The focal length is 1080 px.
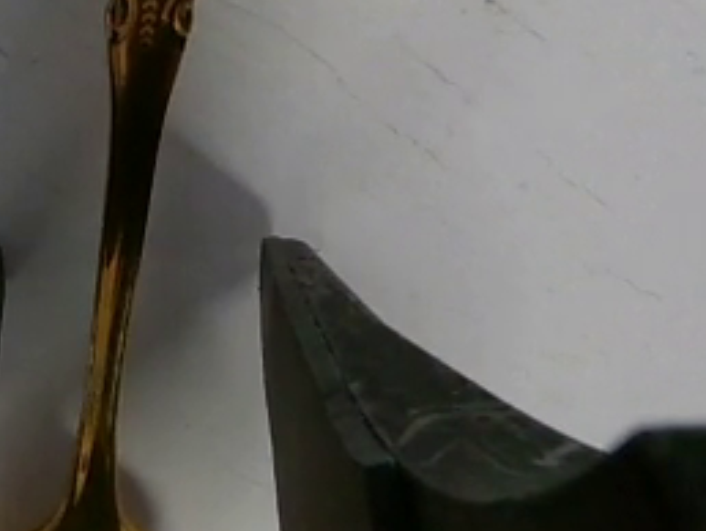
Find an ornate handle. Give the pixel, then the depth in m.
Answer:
[135,102], 0.128 m

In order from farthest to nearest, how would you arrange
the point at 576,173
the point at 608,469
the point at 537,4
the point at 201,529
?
the point at 201,529, the point at 576,173, the point at 537,4, the point at 608,469

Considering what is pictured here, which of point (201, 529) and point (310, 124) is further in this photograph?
point (201, 529)

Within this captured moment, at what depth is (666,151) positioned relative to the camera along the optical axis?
0.540ft

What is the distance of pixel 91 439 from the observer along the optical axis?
6.38 inches

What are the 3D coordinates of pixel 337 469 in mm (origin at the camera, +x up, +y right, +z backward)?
(-16, -2, -90)

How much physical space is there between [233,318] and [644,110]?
6.6 centimetres

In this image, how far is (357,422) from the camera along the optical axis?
0.288ft

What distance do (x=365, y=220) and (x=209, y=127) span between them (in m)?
0.03

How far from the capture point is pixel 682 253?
17.9cm

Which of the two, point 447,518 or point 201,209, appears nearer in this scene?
point 447,518

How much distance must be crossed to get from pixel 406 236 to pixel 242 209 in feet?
0.09

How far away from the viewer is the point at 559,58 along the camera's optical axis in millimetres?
149

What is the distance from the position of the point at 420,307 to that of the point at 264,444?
36 millimetres

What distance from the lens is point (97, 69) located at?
0.426 ft

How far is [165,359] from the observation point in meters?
0.17

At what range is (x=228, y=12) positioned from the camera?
0.426 feet

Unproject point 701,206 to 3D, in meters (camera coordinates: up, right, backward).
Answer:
(0.010, 0.052, -0.174)
